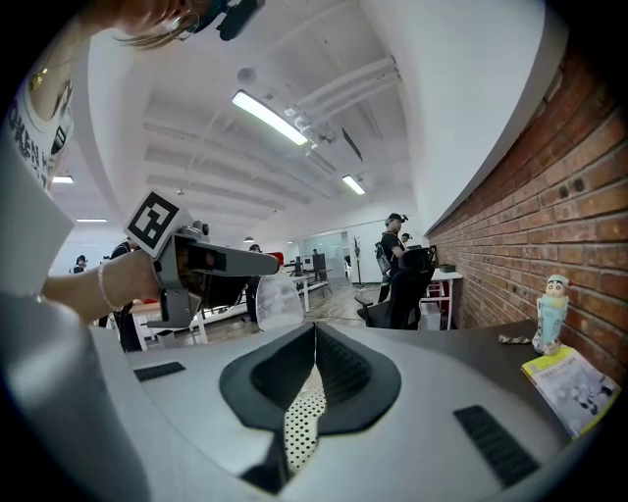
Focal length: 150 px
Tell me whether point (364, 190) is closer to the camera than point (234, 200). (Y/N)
Y
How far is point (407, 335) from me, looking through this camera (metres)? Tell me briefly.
The depth of point (407, 335) is 0.50 meters.
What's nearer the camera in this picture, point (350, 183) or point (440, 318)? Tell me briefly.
Point (350, 183) and point (440, 318) differ in depth, and the closer of them is point (440, 318).
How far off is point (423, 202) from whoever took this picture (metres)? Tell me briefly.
The range from the camera to point (423, 202) is 2.48 meters.
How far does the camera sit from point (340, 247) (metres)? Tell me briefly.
The camera is separated from point (340, 247) by 5.40 meters.
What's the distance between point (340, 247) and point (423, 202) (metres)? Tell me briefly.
Point (423, 202) lies at a distance from point (340, 247) of about 3.27 meters.
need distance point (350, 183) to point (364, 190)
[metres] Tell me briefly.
A string stretched from point (350, 183) to point (364, 190) would measure 0.65 meters.
